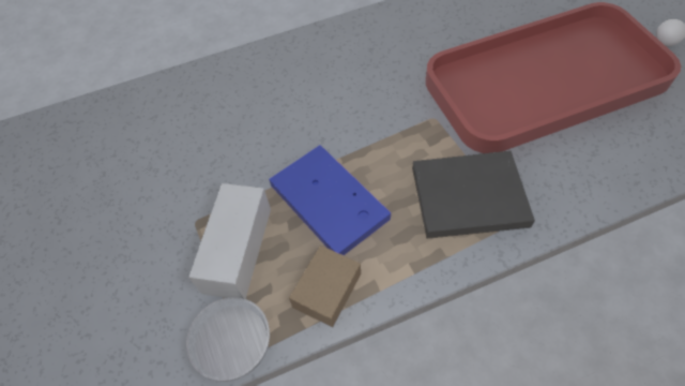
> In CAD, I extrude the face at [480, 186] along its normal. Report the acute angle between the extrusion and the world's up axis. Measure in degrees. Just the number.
0
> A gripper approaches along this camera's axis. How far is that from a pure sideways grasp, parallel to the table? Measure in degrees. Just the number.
57
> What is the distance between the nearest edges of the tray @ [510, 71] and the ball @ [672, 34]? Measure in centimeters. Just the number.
2
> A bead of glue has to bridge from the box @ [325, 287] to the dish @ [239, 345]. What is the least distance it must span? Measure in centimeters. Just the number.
3
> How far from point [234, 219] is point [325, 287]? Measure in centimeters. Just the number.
15
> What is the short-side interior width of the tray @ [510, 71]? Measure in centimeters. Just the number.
18
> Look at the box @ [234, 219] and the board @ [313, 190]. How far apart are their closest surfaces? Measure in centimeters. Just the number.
2
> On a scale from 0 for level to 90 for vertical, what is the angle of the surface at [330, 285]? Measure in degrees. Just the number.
0
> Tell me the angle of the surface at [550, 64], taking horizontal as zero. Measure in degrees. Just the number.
0
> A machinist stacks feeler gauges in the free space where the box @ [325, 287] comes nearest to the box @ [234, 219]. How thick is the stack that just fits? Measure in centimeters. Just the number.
6
